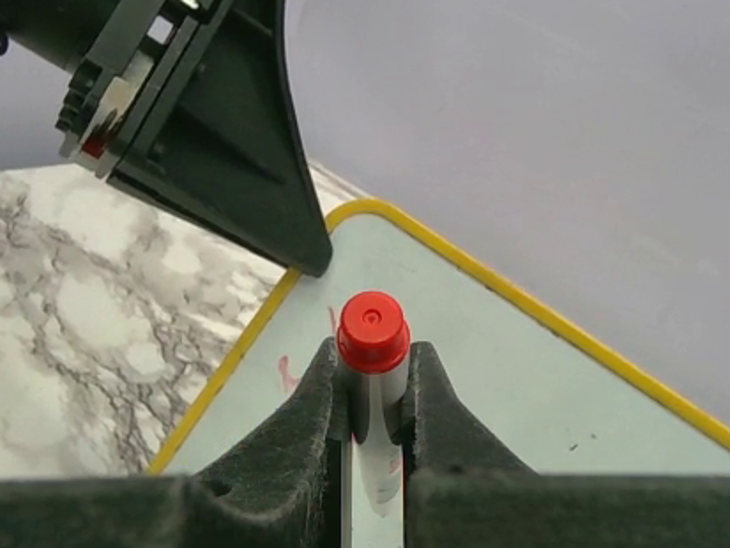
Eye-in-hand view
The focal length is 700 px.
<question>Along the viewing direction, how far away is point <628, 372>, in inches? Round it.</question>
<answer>I'd estimate 9 in.</answer>
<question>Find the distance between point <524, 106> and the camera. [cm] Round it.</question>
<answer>About 67 cm.</answer>
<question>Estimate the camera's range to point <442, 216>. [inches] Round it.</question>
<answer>Approximately 30 in.</answer>
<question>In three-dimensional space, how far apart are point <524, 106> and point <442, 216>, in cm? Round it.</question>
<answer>Roughly 15 cm in a straight line.</answer>
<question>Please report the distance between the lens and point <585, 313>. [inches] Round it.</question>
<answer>27 in.</answer>
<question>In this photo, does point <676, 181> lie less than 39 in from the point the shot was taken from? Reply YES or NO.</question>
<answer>YES</answer>
